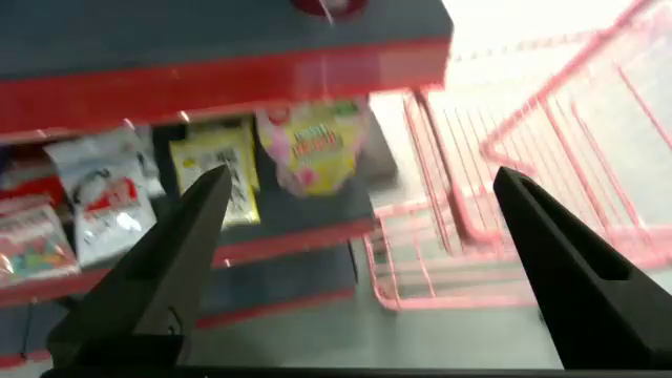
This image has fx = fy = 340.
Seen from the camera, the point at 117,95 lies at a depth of 23.9 centimeters.
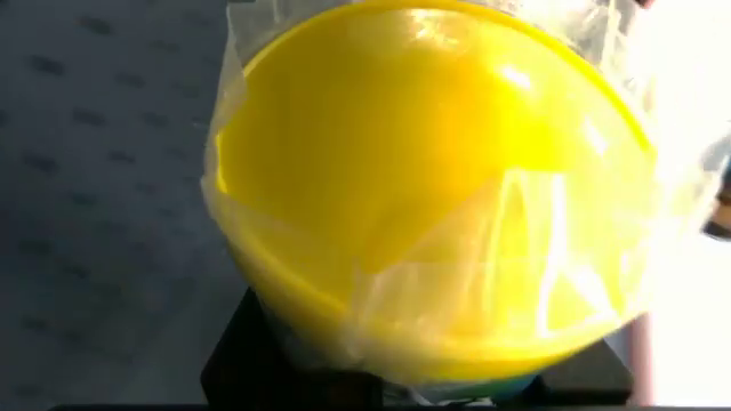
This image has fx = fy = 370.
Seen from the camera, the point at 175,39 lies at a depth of 19.1 centimeters.
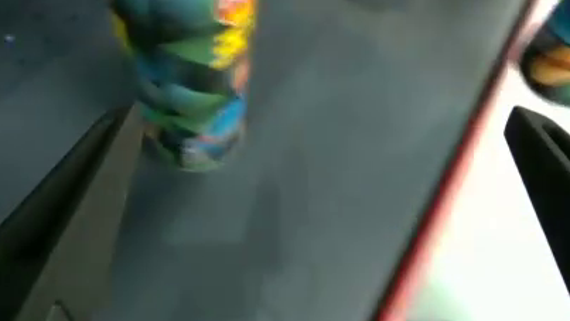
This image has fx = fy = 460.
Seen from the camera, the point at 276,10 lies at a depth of 39.1 centimeters.
